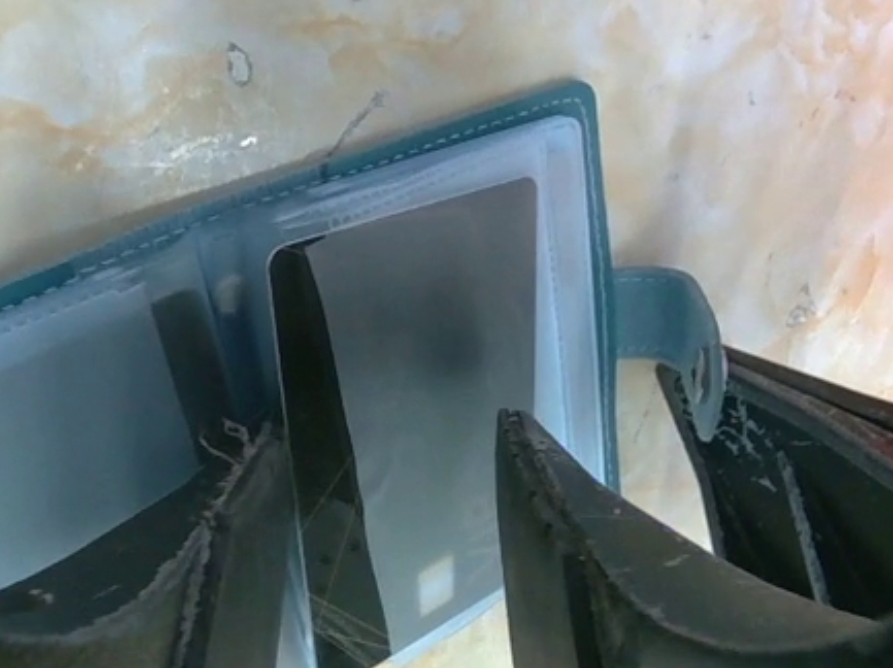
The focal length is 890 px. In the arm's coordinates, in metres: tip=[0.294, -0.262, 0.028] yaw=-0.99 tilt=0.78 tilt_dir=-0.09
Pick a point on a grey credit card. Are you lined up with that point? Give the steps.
Grey credit card: at (421, 359)
Going straight down, the gripper lands at: (389, 431)
Gap right in the picture ~ 0.005 m
Gap up in the picture ~ 0.012 m
Picture right, in the arm's axes = (cos(yaw), sin(yaw)) = (cos(-0.99), sin(-0.99)) = (0.549, -0.836)
Picture up, in the arm's axes = (-sin(yaw), cos(yaw)) = (0.836, 0.549)
Move = gap right * picture right + gap up * picture up = 0.005 * (0.549, -0.836) + 0.012 * (0.836, 0.549) = (0.013, 0.002) m
New position = tip + move = (0.294, -0.262) + (0.013, 0.002) = (0.307, -0.260) m
Length of the move = sqrt(0.013**2 + 0.002**2) = 0.013 m
Lined up (within 0.02 m)? 0.013 < 0.02, so yes
